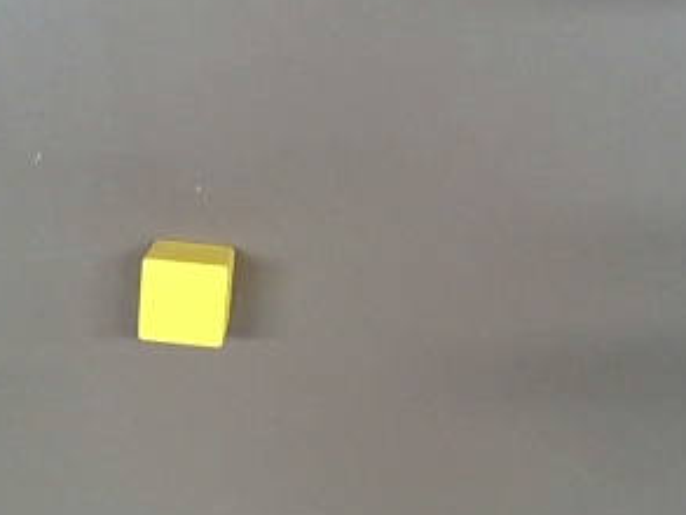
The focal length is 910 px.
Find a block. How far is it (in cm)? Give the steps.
Position in the image: (188, 293)
Opposite edges: (181, 346), (191, 241)
Apparent size = sqrt((191 - 181)^2 + (346 - 241)^2) = 105 px
Actual size: about 6.3 cm
Distance = focal length * actual size / apparent size = 910 * 6.3 / 105 = 54.6 cm
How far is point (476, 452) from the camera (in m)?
0.595
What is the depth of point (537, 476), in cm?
59.9
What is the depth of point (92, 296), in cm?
57.2
